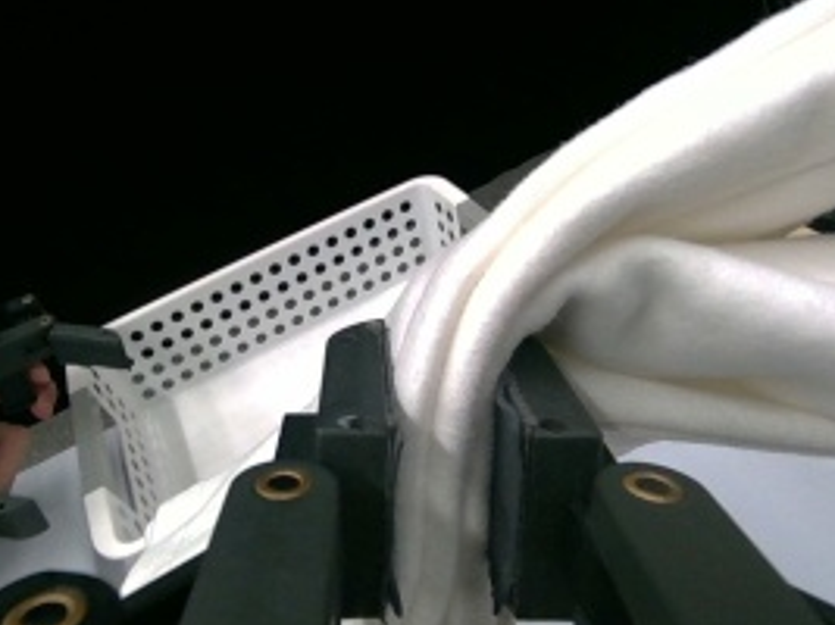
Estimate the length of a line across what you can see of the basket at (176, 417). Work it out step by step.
Actual span ≈ 28.2 cm
Edge pixels: (82, 470), (449, 183)
Apparent span = √((449 − 82)² + (470 − 183)²) = 466 px
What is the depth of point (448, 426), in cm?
8.1
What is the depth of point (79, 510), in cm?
42.5
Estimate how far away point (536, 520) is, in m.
0.07
